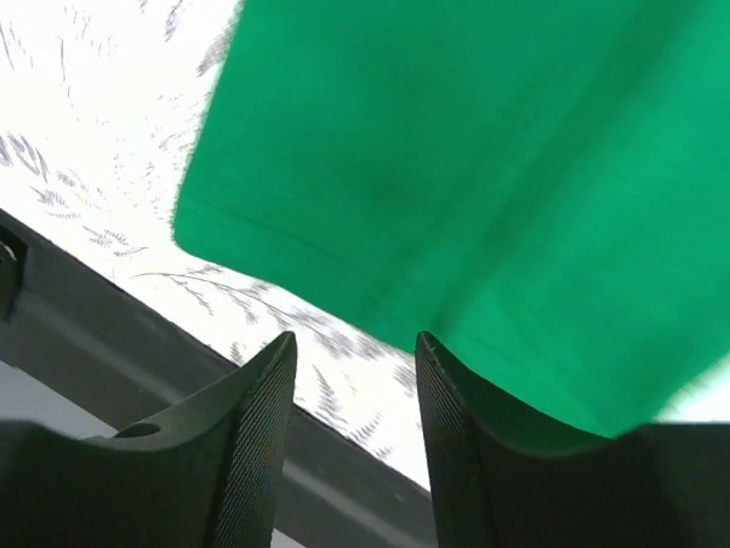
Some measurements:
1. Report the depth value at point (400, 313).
0.224 metres
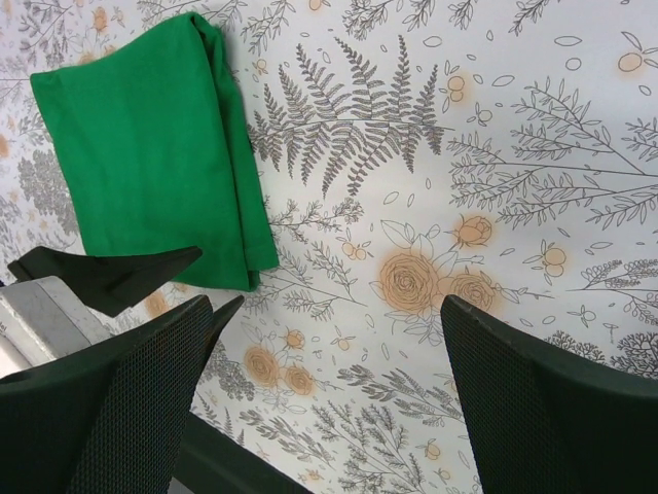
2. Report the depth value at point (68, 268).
0.211 metres
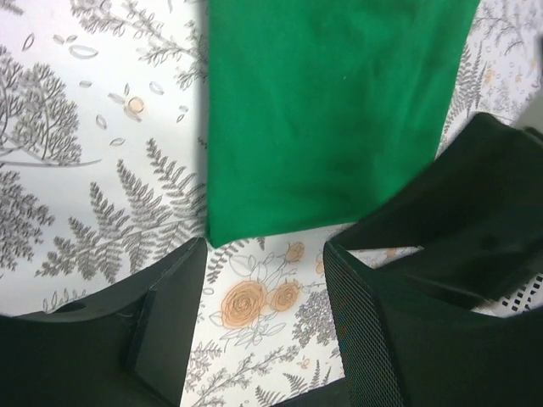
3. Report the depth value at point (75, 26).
0.148 metres
